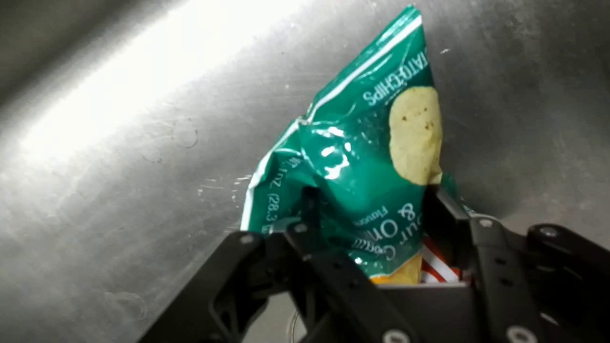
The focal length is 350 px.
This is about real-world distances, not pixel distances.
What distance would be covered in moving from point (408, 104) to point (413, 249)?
58mm

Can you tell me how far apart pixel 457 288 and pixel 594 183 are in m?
0.161

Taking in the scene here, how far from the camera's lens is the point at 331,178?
0.129 meters

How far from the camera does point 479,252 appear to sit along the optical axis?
96 millimetres

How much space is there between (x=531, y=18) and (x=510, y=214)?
106mm

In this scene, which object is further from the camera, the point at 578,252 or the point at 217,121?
the point at 217,121

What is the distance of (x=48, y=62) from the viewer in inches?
7.65

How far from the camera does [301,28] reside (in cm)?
18.3

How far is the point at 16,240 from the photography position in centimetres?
22.8

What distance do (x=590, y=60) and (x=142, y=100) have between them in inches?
9.38

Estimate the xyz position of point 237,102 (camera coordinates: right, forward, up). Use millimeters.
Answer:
(-38, 196, 39)

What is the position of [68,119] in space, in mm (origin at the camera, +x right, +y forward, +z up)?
(-137, 204, 30)

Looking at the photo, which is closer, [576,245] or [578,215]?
[576,245]

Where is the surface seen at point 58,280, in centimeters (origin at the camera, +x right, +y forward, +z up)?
(-16.4, 23.6, -7.3)

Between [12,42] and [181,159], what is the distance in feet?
0.346

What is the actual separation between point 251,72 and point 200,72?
1.10 inches

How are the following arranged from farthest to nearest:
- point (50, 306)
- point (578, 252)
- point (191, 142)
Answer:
point (50, 306) → point (191, 142) → point (578, 252)

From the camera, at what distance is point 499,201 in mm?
202

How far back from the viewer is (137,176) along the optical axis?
21.3 centimetres

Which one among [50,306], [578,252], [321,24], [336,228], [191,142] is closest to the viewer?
[578,252]

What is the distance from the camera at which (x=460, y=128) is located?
0.192 metres

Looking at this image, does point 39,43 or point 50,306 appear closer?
point 39,43

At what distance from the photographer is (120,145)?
8.16 inches
